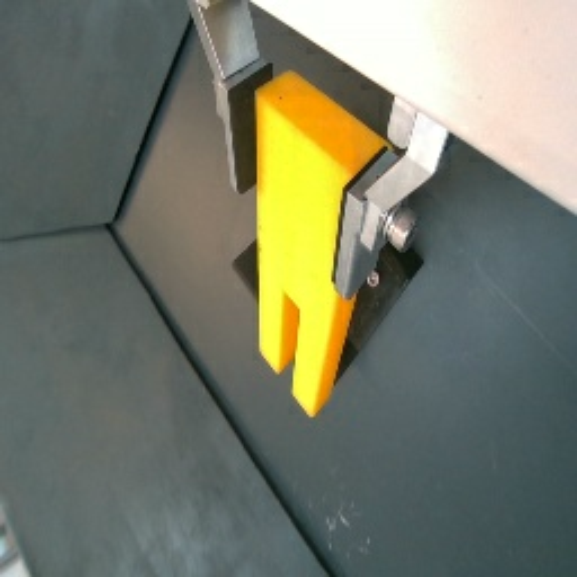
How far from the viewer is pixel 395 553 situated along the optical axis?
0.314 m

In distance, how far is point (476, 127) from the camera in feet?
0.222

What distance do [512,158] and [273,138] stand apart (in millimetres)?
90

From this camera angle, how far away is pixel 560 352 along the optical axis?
0.241 m

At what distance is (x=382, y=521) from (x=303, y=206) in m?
0.267

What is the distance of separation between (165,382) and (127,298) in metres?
0.091

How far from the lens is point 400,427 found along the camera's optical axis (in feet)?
0.982

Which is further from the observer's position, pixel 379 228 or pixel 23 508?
pixel 23 508

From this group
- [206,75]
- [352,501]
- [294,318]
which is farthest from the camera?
[206,75]

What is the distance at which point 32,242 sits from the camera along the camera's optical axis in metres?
0.428

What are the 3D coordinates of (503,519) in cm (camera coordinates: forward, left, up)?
(27.0, -17.2, -13.4)

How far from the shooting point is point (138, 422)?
37.1 centimetres

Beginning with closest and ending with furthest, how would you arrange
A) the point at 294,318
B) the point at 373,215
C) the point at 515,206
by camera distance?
the point at 373,215, the point at 294,318, the point at 515,206

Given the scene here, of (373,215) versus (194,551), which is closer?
(373,215)

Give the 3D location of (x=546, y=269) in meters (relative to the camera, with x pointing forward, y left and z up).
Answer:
(0.239, -0.182, 0.010)

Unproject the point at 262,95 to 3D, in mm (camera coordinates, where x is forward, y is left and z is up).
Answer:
(133, 7, 55)

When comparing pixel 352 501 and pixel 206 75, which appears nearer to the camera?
pixel 352 501

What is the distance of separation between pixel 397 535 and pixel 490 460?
0.097 meters

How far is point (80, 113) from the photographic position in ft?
1.216

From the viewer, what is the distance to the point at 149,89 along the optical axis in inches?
14.46

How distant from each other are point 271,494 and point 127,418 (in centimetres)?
16.4

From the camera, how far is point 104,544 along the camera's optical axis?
33.5 centimetres

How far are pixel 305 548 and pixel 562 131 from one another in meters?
0.356
